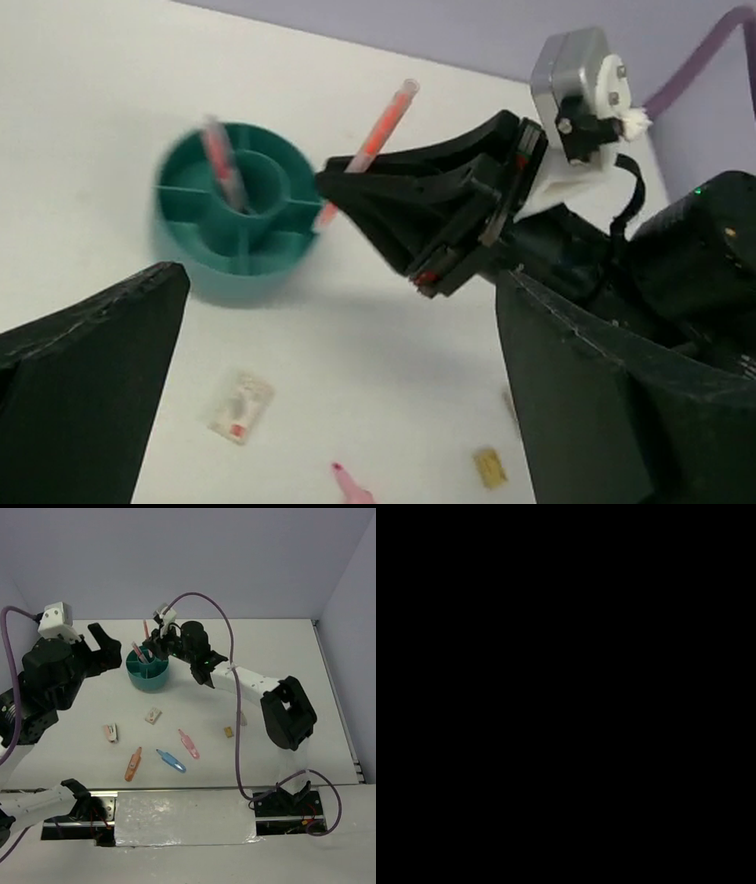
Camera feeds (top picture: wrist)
the cup at (232, 215) side relative to gripper (left/right) = Left.
fingertips to the cup at (232, 215) along approach axis = 21 centimetres.
